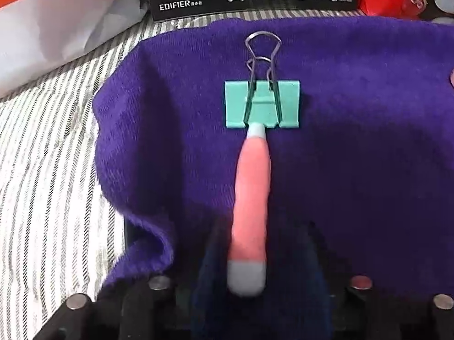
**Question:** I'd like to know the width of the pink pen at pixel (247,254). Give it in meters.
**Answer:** 0.015 meters

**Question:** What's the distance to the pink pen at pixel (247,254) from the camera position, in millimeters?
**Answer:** 111 millimeters

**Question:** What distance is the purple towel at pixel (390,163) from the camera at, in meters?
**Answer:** 0.150 meters

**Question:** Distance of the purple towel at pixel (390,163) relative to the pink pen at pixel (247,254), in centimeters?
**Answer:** 9.7 centimeters

